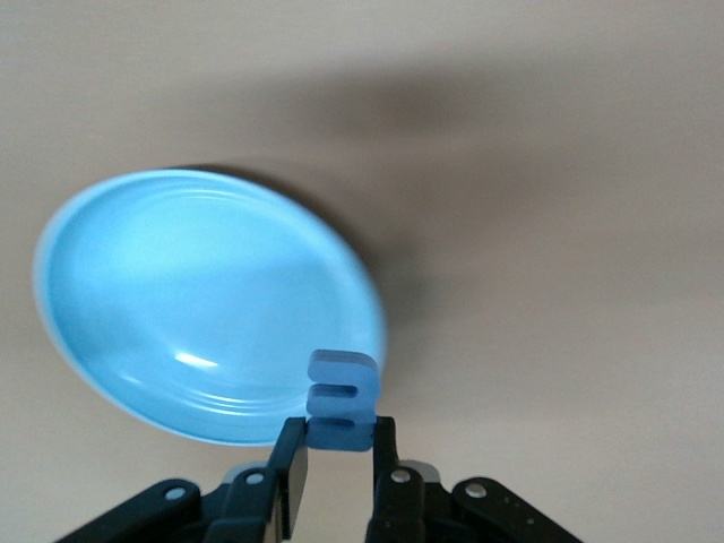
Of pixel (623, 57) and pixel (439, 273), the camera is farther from pixel (439, 273).
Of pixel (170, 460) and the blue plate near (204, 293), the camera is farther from pixel (170, 460).
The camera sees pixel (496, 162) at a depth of 8.7 inches.
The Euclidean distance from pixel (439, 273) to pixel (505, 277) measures 1.5 inches.
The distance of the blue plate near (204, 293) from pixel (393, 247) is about 4.6 inches.
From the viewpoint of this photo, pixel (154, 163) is 9.1 inches away.
